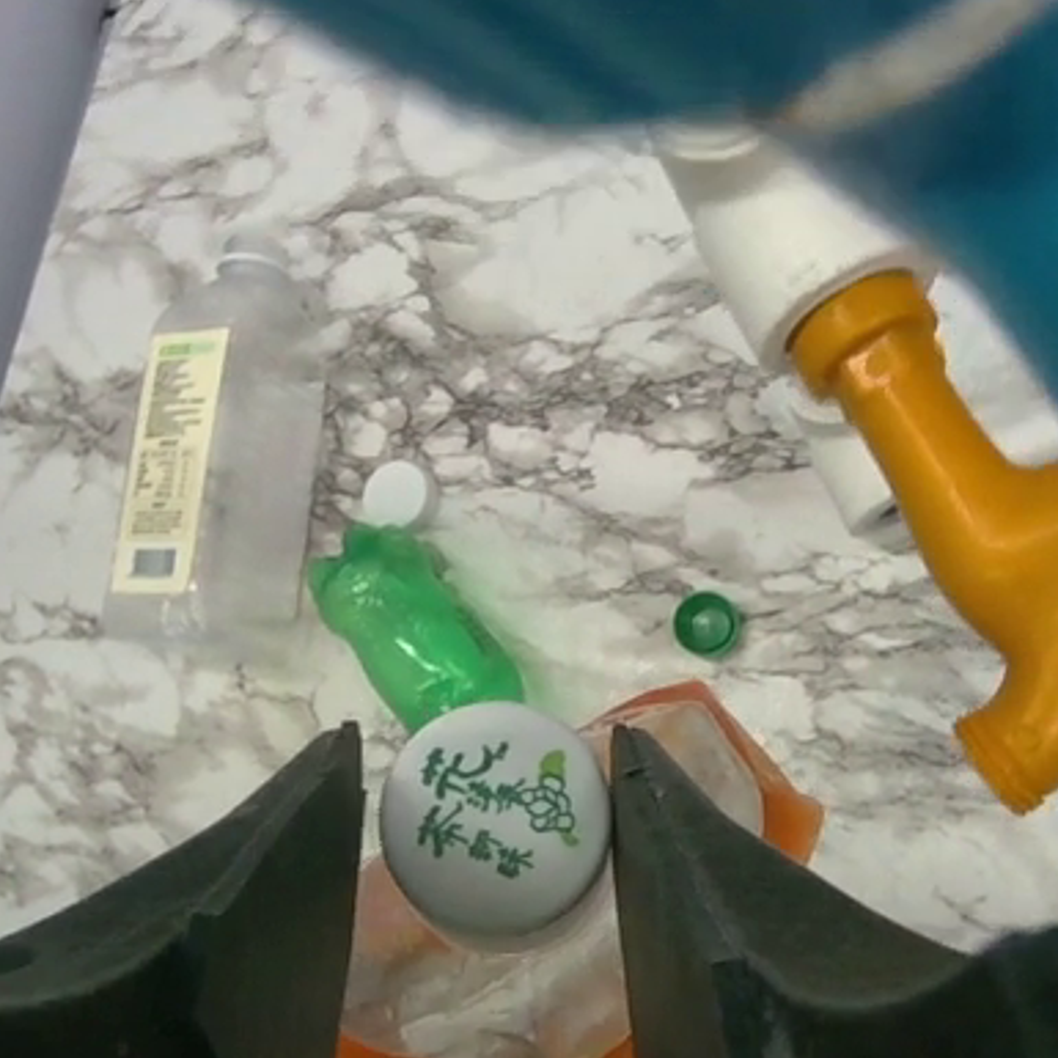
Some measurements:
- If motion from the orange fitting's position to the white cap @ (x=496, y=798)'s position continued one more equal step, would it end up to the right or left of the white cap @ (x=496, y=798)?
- left
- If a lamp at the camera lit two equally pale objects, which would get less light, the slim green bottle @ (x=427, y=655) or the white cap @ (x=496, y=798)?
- the slim green bottle
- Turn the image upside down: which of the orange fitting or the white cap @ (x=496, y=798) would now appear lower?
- the orange fitting
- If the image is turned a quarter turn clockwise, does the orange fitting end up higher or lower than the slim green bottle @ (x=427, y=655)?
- lower
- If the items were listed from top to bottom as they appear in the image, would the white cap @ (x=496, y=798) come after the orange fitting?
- yes
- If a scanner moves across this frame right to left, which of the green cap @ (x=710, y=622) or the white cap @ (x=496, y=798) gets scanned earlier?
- the green cap
